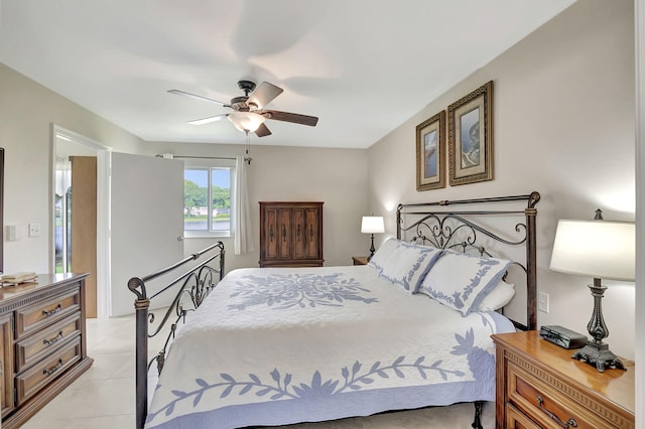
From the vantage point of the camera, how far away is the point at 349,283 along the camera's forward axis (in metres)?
2.59

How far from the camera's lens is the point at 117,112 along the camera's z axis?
11.1 feet

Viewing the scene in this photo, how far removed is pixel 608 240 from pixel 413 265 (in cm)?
131

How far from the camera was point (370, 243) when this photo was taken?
16.8ft

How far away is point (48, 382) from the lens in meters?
2.12

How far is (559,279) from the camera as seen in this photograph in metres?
1.69

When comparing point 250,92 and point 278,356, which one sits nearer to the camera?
point 278,356

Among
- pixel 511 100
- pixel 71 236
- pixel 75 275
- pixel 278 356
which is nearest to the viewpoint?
pixel 278 356

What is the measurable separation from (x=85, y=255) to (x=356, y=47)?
154 inches

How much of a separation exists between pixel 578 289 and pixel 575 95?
1.04 m

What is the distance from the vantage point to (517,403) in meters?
1.48

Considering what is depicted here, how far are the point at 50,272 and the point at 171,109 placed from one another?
6.47 ft

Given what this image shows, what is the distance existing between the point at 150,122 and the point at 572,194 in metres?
4.22

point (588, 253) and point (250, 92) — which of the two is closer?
point (588, 253)

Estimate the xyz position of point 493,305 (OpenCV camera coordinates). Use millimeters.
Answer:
(1052, 561, 1831)

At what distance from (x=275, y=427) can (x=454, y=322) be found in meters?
1.26

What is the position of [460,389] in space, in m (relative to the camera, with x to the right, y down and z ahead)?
(0.78, 1.00, 1.69)

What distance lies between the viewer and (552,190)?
174cm

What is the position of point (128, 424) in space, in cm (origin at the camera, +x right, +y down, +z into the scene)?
(-121, 131, 186)

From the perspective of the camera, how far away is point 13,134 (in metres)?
2.37

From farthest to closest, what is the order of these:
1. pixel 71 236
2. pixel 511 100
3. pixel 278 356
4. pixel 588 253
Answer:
pixel 71 236 → pixel 511 100 → pixel 278 356 → pixel 588 253

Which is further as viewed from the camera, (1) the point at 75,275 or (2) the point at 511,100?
(1) the point at 75,275

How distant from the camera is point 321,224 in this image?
4.60m
